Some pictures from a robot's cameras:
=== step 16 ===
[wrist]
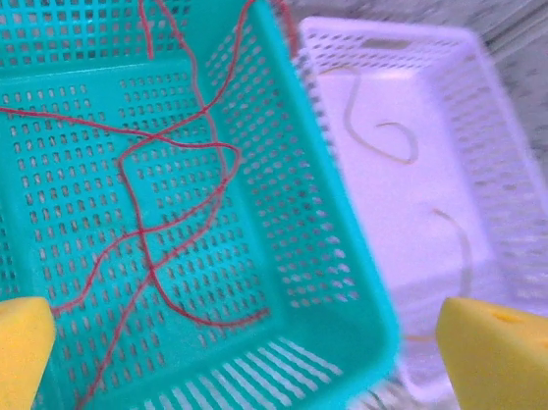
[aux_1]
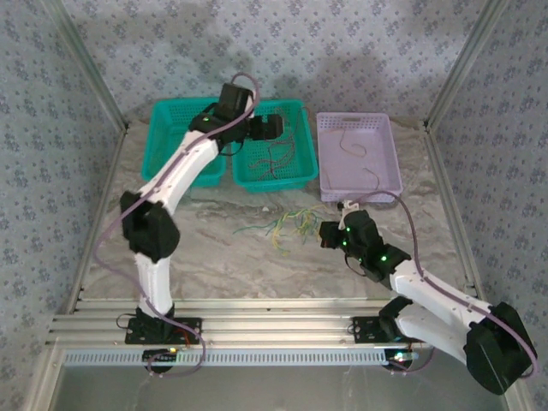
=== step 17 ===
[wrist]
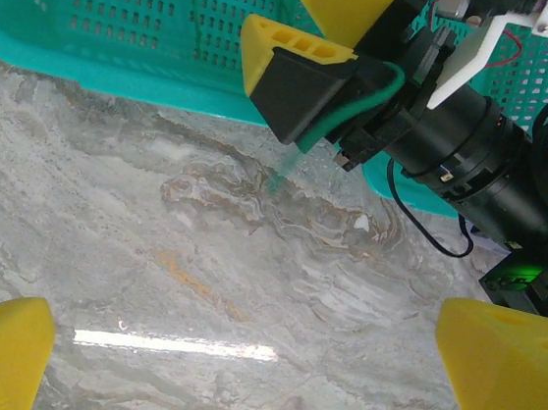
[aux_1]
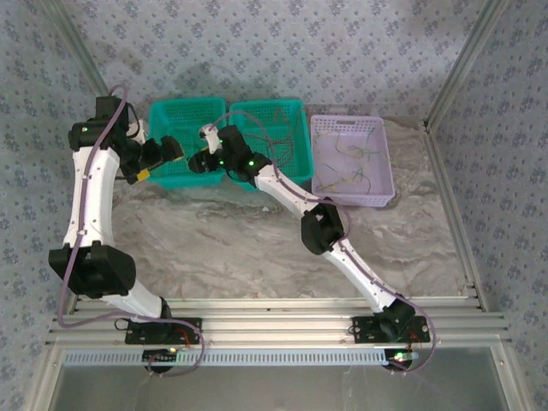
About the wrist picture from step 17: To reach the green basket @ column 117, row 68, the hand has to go left.
